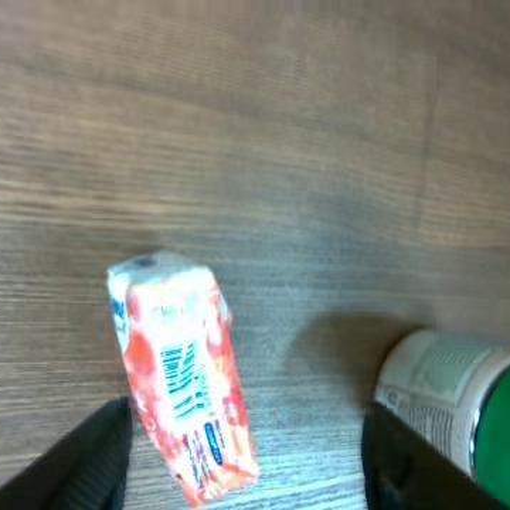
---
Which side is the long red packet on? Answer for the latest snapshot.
left
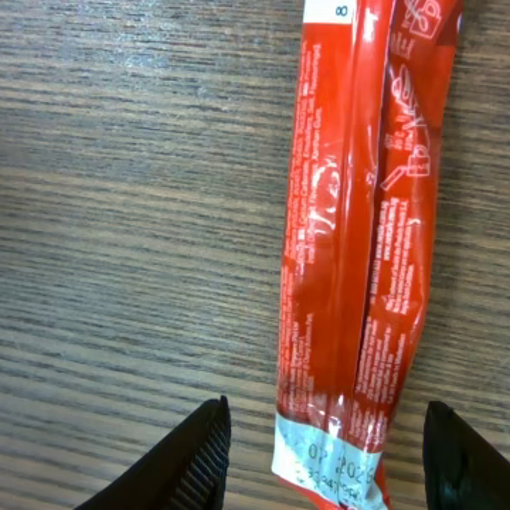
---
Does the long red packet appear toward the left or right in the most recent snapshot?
right
